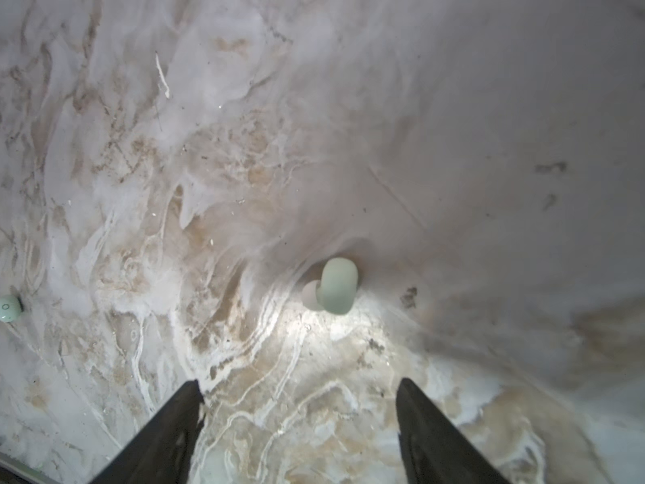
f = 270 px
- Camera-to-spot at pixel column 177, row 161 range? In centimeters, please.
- Somewhere near 13.0 cm.
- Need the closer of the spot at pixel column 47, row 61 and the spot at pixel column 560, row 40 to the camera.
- That's the spot at pixel column 560, row 40.
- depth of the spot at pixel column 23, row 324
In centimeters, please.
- 22.0 cm from the camera.
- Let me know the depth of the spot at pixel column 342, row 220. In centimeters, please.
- Its depth is about 11.1 cm.
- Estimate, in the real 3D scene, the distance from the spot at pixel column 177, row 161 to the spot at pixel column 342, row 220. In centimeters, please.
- Just about 8.9 cm.
